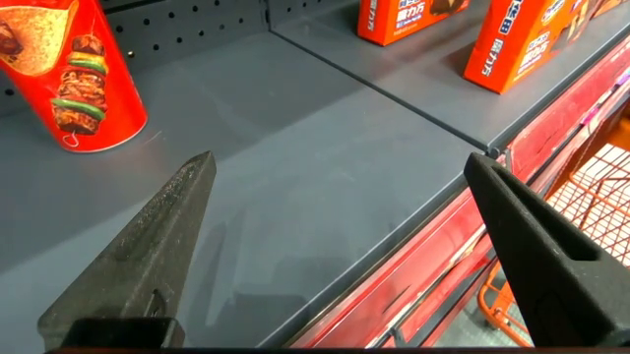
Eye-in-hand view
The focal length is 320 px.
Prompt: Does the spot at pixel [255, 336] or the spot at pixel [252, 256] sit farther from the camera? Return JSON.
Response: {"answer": "spot at pixel [252, 256]"}

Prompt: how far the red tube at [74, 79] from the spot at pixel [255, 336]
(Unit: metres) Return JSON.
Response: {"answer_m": 0.192}

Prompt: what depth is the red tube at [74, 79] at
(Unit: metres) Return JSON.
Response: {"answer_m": 0.203}

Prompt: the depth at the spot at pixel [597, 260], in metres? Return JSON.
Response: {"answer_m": 0.076}

